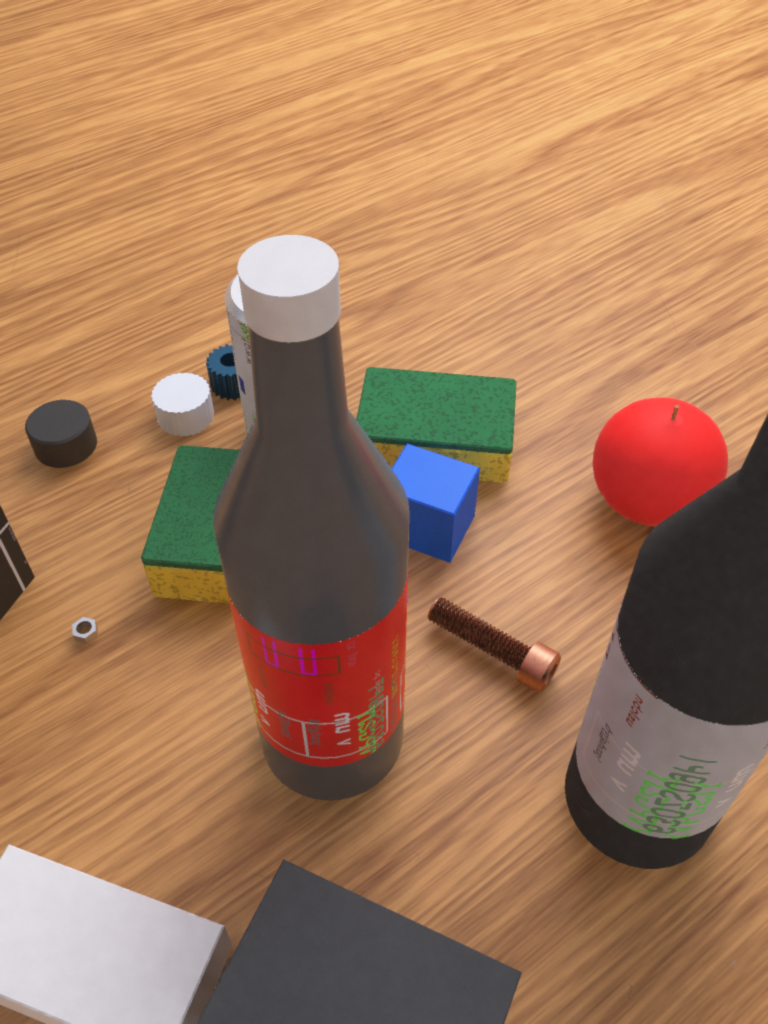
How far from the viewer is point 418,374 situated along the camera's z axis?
64.9cm

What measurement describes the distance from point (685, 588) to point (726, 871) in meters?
0.214

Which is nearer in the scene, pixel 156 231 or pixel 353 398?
pixel 353 398

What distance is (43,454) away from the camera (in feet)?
2.075

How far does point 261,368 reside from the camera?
306 mm

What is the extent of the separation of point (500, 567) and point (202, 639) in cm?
18.2

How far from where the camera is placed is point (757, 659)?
32.7 cm

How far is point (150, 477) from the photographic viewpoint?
0.637 metres

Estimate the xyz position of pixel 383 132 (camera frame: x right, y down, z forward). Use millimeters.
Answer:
(0, -356, 911)

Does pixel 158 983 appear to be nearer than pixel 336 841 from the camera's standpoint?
Yes

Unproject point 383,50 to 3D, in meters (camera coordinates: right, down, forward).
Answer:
(-0.001, -0.482, 1.015)

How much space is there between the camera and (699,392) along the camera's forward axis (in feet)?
2.252

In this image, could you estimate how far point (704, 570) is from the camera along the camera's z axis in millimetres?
325

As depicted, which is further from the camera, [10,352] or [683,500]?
[10,352]

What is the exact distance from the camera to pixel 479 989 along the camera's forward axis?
0.359 m

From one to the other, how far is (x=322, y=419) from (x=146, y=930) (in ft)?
0.831

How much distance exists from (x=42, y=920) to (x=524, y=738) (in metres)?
0.250
